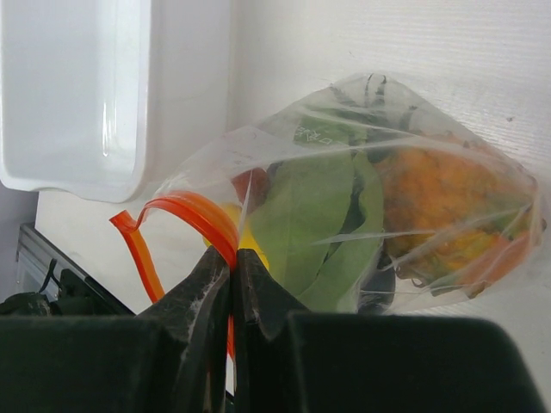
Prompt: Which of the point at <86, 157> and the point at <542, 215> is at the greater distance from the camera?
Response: point at <86, 157>

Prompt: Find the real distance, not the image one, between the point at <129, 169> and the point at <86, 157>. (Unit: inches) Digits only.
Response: 3.2

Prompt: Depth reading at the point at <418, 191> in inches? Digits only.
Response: 11.7

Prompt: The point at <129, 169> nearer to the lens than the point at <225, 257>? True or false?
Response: false

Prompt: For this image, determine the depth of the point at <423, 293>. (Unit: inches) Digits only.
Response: 12.6

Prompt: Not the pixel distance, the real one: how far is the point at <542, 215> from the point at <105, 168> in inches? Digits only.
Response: 21.5

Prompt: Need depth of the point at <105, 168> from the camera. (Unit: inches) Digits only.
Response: 22.3

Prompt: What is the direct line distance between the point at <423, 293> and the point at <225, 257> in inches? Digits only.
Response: 9.6

